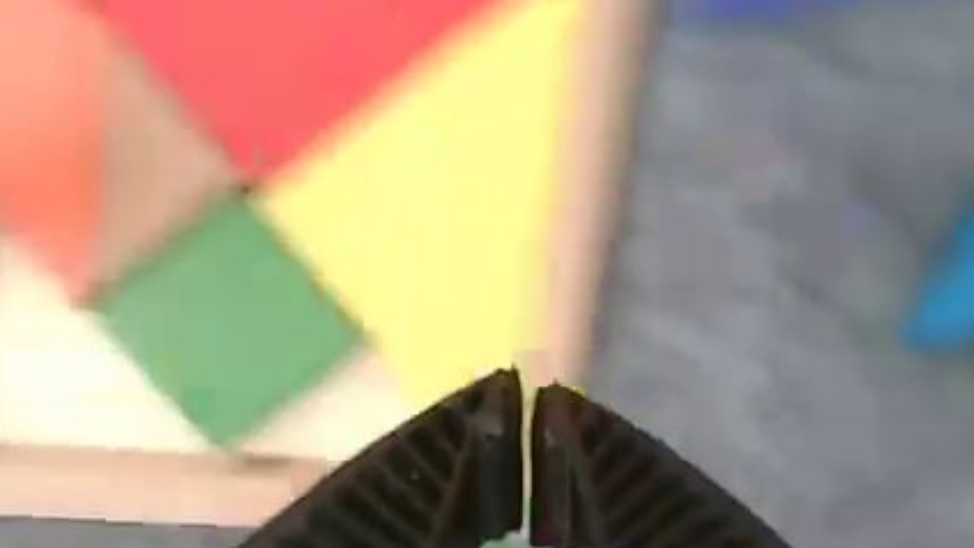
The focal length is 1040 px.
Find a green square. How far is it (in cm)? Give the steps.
Location: (224, 321)
Opposite edges: (162, 250), (292, 397)
Size in the image = sqrt((292 - 162)^2 + (397 - 250)^2) = 196 px
Actual size ≈ 3.3 cm
Distance from the camera = focal length * actual size / size in the image = 1040 * 3.3 / 196 = 17.5 cm
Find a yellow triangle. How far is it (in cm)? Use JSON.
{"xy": [417, 210], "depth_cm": 18.1}
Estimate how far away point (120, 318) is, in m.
0.179
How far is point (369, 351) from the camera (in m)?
0.189
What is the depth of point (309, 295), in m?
0.180
